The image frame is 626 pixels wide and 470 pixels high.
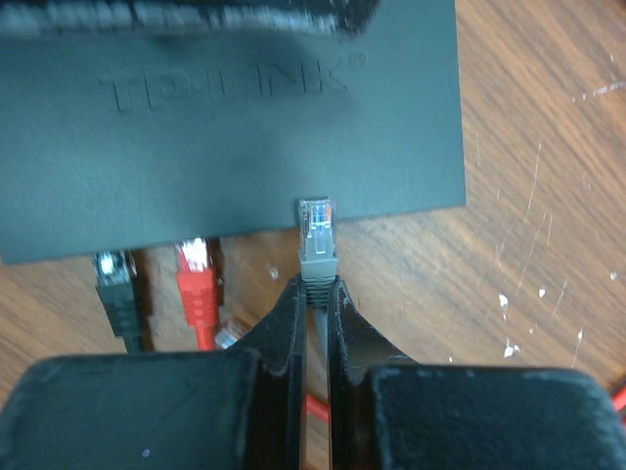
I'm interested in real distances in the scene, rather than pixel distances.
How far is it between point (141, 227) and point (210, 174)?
29 millimetres

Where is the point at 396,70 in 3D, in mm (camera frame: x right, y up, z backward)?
(26, 58, -130)

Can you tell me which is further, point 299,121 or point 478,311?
point 478,311

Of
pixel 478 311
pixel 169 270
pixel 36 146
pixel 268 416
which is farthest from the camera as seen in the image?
pixel 478 311

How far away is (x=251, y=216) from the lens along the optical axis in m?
0.131

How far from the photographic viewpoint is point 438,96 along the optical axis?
133 millimetres

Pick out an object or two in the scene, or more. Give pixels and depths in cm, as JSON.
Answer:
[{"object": "black plug", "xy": [114, 274], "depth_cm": 13.6}, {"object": "box", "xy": [234, 138], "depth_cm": 12.6}, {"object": "red plug", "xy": [197, 264], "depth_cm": 13.9}, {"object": "grey plug", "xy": [317, 241], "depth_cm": 13.5}]

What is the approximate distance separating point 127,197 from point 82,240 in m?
0.021

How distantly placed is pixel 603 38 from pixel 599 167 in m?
0.055

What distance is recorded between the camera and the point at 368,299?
0.167m

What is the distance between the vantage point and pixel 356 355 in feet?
0.262

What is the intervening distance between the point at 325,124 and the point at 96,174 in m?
0.076

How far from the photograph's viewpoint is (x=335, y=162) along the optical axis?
0.132 m

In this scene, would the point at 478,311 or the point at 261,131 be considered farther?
the point at 478,311

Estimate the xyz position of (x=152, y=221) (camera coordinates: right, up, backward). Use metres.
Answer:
(-0.056, 0.006, -0.127)

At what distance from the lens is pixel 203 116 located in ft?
0.406

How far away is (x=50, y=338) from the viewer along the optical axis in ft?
0.496

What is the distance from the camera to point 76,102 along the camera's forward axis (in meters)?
0.118
